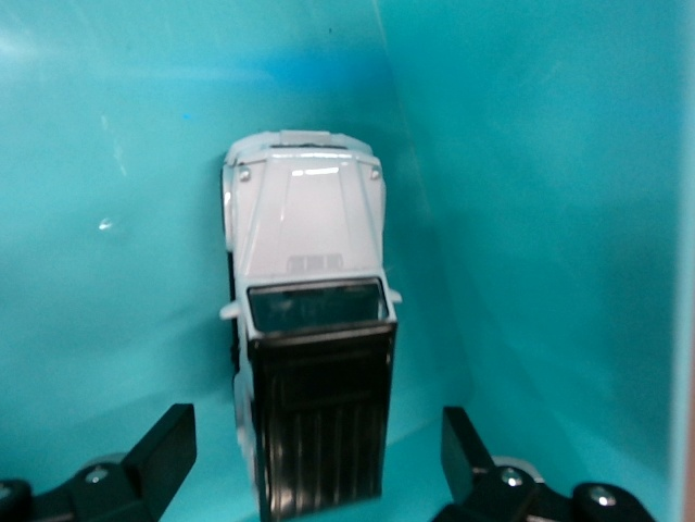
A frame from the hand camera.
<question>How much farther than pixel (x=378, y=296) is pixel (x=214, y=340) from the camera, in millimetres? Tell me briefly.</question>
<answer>It's 40mm farther away.</answer>
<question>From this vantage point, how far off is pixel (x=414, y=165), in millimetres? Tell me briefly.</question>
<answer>I'd say 165mm.</answer>
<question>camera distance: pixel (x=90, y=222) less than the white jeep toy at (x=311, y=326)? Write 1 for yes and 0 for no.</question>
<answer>0</answer>
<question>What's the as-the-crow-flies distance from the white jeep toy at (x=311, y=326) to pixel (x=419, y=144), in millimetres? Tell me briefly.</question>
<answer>approx 82mm</answer>
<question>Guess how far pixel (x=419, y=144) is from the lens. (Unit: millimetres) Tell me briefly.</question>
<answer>Looks like 155mm.</answer>
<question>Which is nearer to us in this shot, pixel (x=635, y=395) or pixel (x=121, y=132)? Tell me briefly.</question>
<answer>Pixel (x=635, y=395), I think.</answer>
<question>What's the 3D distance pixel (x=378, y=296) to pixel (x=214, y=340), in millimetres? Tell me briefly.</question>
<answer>Straight line: 77mm.</answer>
